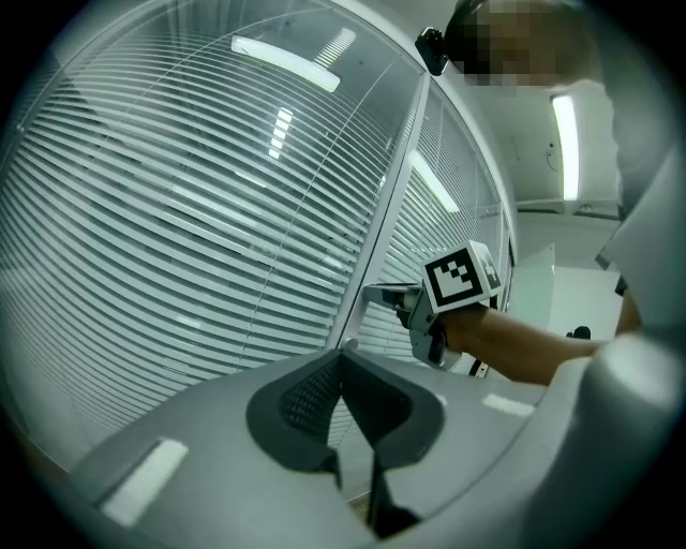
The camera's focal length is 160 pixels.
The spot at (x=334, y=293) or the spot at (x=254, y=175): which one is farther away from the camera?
Ranking the spot at (x=334, y=293) and the spot at (x=254, y=175) by depth, the farther comes out as the spot at (x=334, y=293).

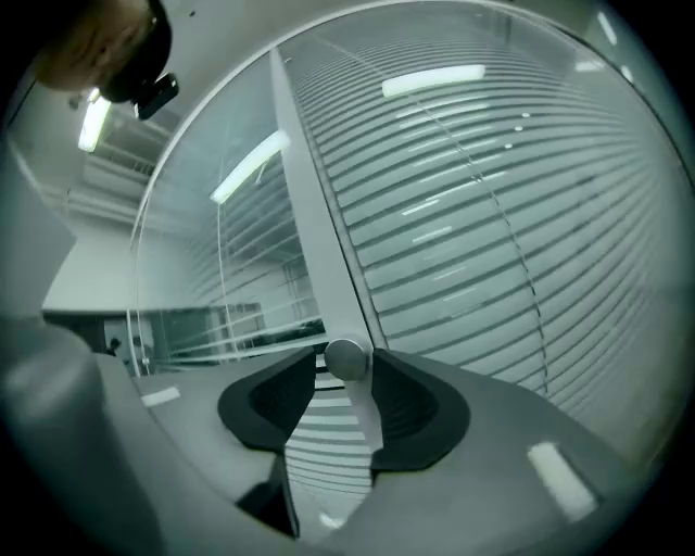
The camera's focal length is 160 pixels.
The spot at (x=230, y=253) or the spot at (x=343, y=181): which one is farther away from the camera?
Ranking the spot at (x=230, y=253) and the spot at (x=343, y=181) by depth, the farther comes out as the spot at (x=230, y=253).

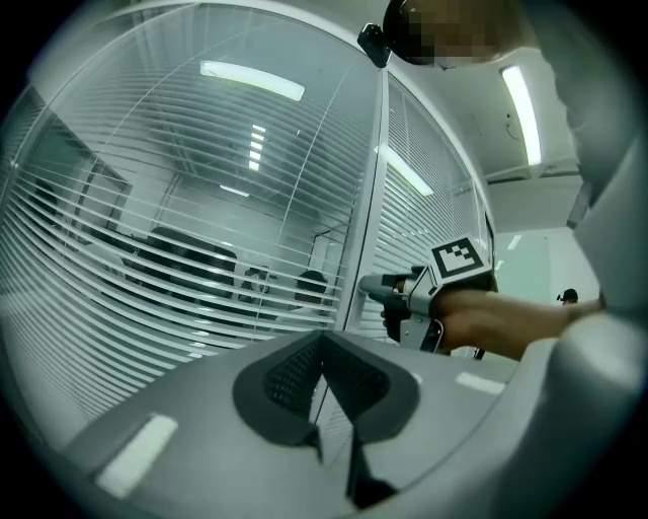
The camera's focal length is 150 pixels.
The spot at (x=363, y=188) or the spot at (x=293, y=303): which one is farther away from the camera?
Ranking the spot at (x=363, y=188) and the spot at (x=293, y=303) by depth, the farther comes out as the spot at (x=363, y=188).

